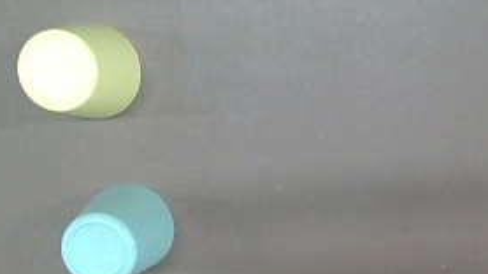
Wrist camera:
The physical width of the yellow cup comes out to 6.5 cm.
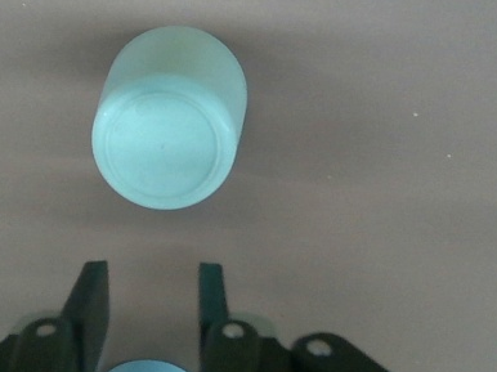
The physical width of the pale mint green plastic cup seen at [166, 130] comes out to 5.6 cm.
